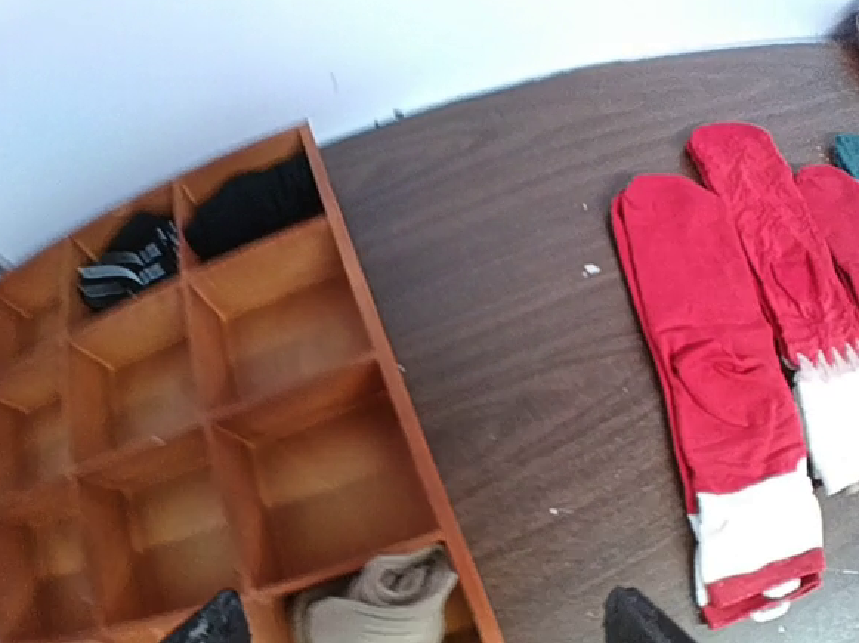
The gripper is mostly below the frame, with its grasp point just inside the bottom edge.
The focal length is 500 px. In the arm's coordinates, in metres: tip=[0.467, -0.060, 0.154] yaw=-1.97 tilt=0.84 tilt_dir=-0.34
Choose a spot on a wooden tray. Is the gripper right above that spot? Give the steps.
Wooden tray: at (365, 314)
Where the gripper would land: (447, 595)
Gap right in the picture ~ -0.035 m
Gap up in the picture ~ 0.121 m
Picture right, in the arm's axes = (cos(yaw), sin(yaw)) = (cos(-1.97), sin(-1.97)) = (-0.389, -0.921)
Picture up, in the arm's axes = (-sin(yaw), cos(yaw)) = (0.921, -0.389)
Move = gap right * picture right + gap up * picture up = -0.035 * (-0.389, -0.921) + 0.121 * (0.921, -0.389) = (0.125, -0.015) m
New position = tip + move = (0.467, -0.060) + (0.125, -0.015) = (0.592, -0.075) m
Distance to move = sqrt(0.125**2 + (-0.015)**2) = 0.126 m
Lined up (within 0.02 m)? 0.126 >= 0.02, so no
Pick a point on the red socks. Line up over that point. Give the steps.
Red socks: at (713, 351)
Where the gripper would land: (447, 595)
Gap right in the picture ~ 0.146 m
Gap up in the picture ~ 0.112 m
Picture right, in the arm's axes = (cos(yaw), sin(yaw)) = (cos(-1.97), sin(-1.97)) = (-0.389, -0.921)
Picture up, in the arm's axes = (-sin(yaw), cos(yaw)) = (0.921, -0.389)
Move = gap right * picture right + gap up * picture up = 0.146 * (-0.389, -0.921) + 0.112 * (0.921, -0.389) = (0.046, -0.178) m
New position = tip + move = (0.467, -0.060) + (0.046, -0.178) = (0.513, -0.238) m
Distance to move = sqrt(0.046**2 + (-0.178)**2) = 0.184 m
Lined up already (within 0.02 m)? 0.184 >= 0.02, so no
